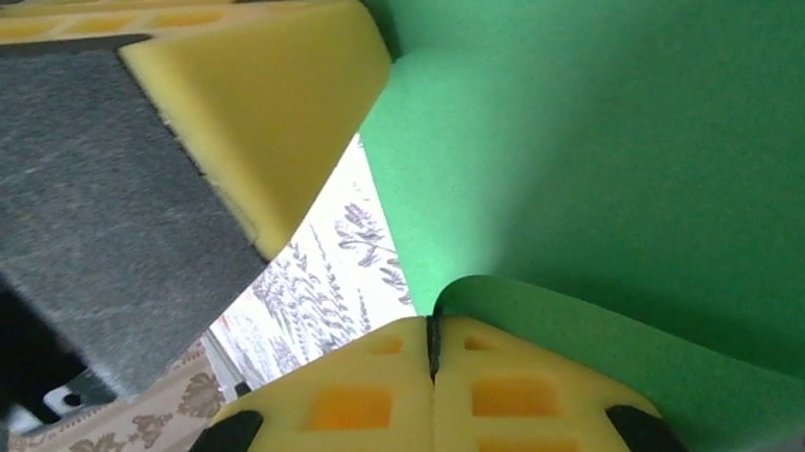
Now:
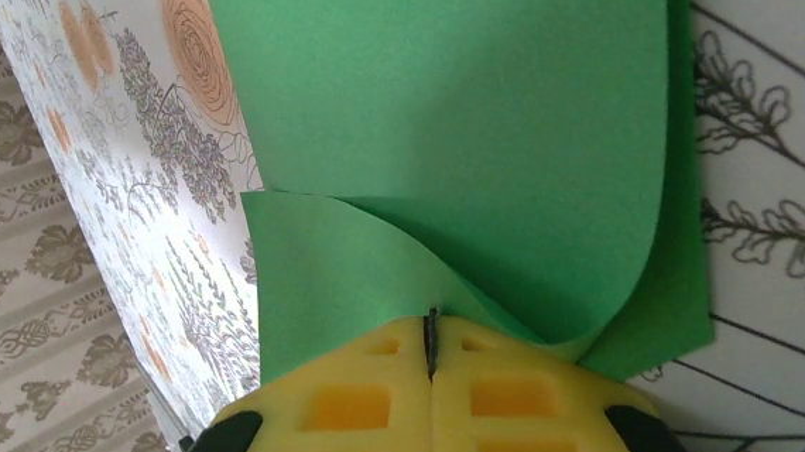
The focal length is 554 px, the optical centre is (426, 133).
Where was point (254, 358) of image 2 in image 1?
[337, 324]
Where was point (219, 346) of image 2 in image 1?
[293, 307]
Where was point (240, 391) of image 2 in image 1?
[314, 354]
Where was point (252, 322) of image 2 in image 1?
[339, 289]
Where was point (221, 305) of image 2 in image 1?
[301, 267]
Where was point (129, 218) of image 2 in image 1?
hidden
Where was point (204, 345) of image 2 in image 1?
[273, 302]
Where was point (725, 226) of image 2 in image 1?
out of view
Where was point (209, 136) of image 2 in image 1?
hidden
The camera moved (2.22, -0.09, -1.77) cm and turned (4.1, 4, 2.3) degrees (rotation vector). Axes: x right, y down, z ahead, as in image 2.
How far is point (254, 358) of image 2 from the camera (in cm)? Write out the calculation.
Same point in image 1: (337, 324)
Lens distortion: small
With the camera's turn undone = (337, 324) rotated by (-4.1, -4, -2.3) degrees = (303, 377)
Shift in x = 303 - 254 = 49 px
Pixels from centre = 303 - 426 = -123 px
Depth = (focal length * move right - pixels from centre * move ahead) / shift = (554 * 2.22 - (-123) * (-1.77)) / 49 = (1229.88 - 217.71) / 49 = 1012.17 / 49 = 20.7 cm
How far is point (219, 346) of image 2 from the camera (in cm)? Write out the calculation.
Same point in image 1: (293, 307)
Lens distortion: small
With the camera's turn undone = (293, 307) rotated by (-4.1, -4, -2.3) degrees = (256, 362)
Shift in x = 256 - 219 = 37 px
Pixels from centre = 256 - 426 = -170 px
Depth = (focal length * move right - pixels from centre * move ahead) / shift = (554 * 2.22 - (-170) * (-1.77)) / 37 = (1229.88 - 300.9) / 37 = 928.98 / 37 = 25.1 cm
